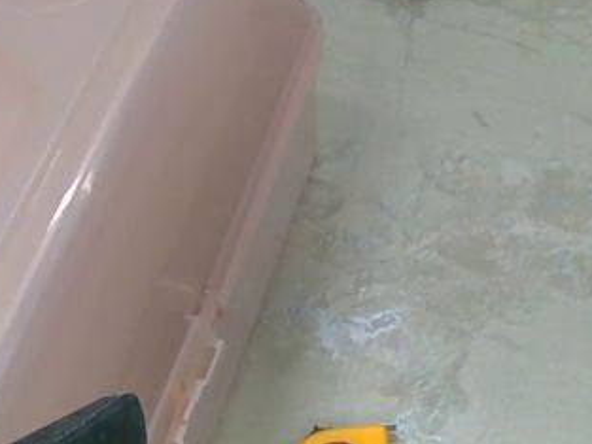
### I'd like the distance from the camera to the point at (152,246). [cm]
About 32 cm

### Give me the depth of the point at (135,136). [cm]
About 30 cm

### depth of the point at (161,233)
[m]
About 0.32 m

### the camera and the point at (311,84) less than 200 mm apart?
No

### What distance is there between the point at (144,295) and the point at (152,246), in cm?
About 2 cm

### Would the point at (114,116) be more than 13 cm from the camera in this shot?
Yes

